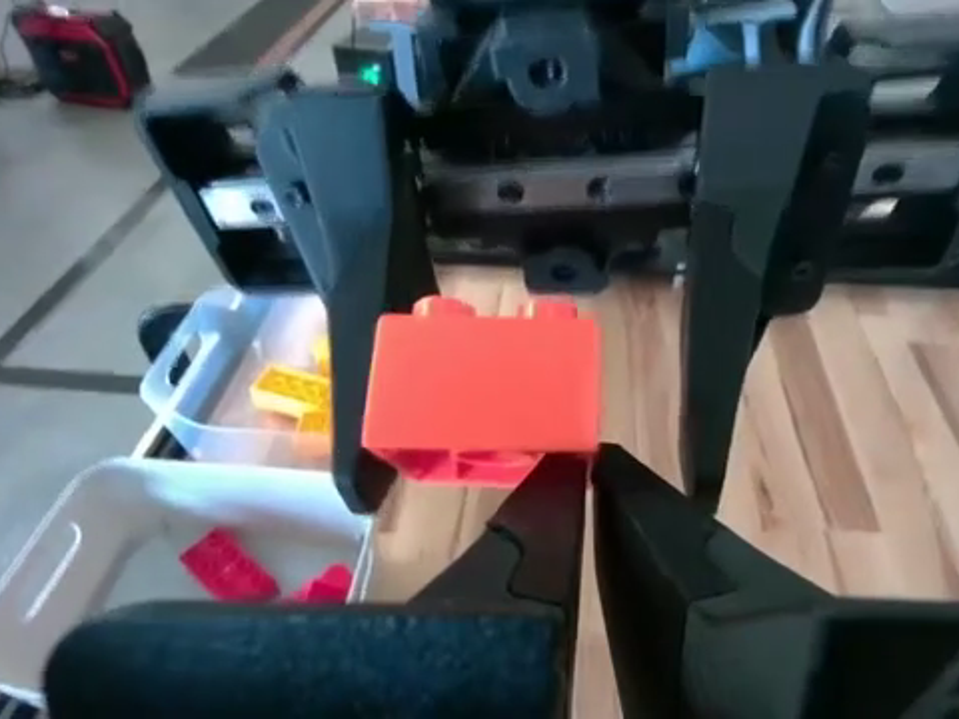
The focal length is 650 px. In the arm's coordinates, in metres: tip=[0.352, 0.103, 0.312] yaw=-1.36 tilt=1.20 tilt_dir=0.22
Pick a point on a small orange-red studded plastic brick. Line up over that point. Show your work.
Small orange-red studded plastic brick: pixel (484, 390)
Going straight down, the gripper lands at: (594, 478)
Error right in the image ≈ -0.018 m
Error up in the image ≈ 0.004 m
Image right, in the arm's axes = (cos(yaw), sin(yaw)) = (cos(-1.36), sin(-1.36)) = (0.209, -0.978)
Image up, in the arm's axes = (-sin(yaw), cos(yaw)) = (0.978, 0.209)
Move = error right × image right + error up × image up = -0.018 × (0.209, -0.978) + 0.004 × (0.978, 0.209) = (0.000, 0.018) m
New position = tip + move = (0.352, 0.103) + (0.000, 0.018) = (0.352, 0.121) m
Length of the move = √(0.000² + 0.018²) = 0.018 m
Already lined up (within 0.02 m)? 0.018 < 0.02, so yes
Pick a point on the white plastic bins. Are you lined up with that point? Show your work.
White plastic bins: pixel (30, 582)
Going straight down, the gripper lands at: (594, 478)
Error right in the image ≈ -0.302 m
Error up in the image ≈ 0.122 m, after correcting for the viewing angle (in raw pixels, the point is below the landing spot)
Image right, in the arm's axes = (cos(yaw), sin(yaw)) = (cos(-1.36), sin(-1.36)) = (0.209, -0.978)
Image up, in the arm's axes = (-sin(yaw), cos(yaw)) = (0.978, 0.209)
Move = error right × image right + error up × image up = -0.302 × (0.209, -0.978) + 0.122 × (0.978, 0.209) = (0.056, 0.321) m
New position = tip + move = (0.352, 0.103) + (0.056, 0.321) = (0.408, 0.424) m
Length of the move = √(0.056² + 0.321²) = 0.326 m
Lined up (within 0.02 m)? 0.326 ≥ 0.02, so no
